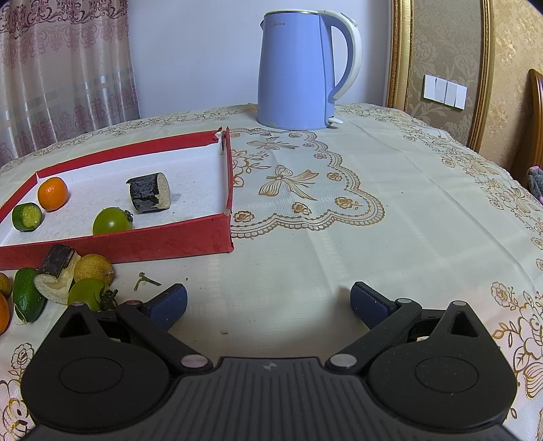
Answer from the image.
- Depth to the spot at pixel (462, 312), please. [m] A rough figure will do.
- I'd estimate 0.07 m.
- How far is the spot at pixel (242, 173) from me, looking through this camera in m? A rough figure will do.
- Around 0.29 m.
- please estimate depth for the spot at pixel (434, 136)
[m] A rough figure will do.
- Estimated at 0.46 m.
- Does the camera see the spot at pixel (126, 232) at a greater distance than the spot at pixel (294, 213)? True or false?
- False
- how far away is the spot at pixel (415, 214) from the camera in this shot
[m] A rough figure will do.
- Close to 0.22 m.
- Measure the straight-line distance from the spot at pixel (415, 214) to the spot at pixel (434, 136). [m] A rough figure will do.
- 0.38 m
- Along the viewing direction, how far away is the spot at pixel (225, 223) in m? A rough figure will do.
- About 0.17 m from the camera.
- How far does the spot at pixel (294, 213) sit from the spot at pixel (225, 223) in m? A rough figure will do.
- Best guess: 0.08 m.
